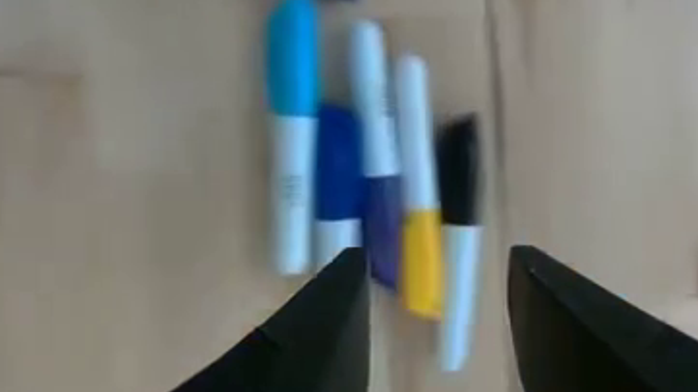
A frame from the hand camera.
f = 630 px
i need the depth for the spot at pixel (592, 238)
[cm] Looks like 22.7 cm.
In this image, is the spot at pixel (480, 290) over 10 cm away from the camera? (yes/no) Yes
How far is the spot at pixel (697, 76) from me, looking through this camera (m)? Depth: 0.227 m.
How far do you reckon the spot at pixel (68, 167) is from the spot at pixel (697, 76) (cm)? Close to 22.1 cm.
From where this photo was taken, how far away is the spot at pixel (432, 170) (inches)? Estimated at 8.1 in.
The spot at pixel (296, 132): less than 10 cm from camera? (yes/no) No
